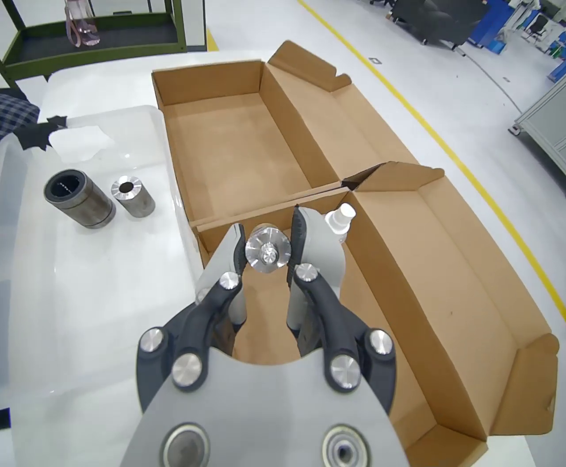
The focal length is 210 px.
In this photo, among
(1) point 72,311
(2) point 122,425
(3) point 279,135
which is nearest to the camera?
(2) point 122,425

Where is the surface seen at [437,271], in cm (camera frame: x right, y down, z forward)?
(22.8, 6.3, 28.9)

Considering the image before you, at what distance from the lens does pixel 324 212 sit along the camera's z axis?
1.076ft

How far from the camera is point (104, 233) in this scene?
293 millimetres

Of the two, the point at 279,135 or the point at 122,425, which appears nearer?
the point at 122,425

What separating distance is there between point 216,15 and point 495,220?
2935 mm

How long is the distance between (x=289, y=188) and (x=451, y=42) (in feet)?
13.602

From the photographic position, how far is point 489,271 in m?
0.337

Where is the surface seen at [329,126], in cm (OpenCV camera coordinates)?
(9.7, -18.5, 38.5)

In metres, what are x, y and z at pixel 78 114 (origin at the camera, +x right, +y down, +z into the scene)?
(-0.385, -0.217, 0.380)

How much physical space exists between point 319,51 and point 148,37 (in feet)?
5.275

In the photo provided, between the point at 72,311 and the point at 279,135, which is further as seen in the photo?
the point at 279,135

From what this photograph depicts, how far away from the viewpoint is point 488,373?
9.08 inches

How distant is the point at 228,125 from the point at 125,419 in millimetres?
459

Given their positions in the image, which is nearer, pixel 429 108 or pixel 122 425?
pixel 122 425

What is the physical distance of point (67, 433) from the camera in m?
0.195

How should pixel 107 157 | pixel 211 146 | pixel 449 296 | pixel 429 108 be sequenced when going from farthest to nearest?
pixel 429 108 → pixel 211 146 → pixel 107 157 → pixel 449 296

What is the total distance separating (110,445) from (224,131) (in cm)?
47.0

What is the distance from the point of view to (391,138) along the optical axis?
462 millimetres

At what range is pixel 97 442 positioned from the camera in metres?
0.197

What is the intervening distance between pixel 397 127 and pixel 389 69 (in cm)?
97.0

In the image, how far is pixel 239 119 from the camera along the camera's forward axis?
16.56 inches

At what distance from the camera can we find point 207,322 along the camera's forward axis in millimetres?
72
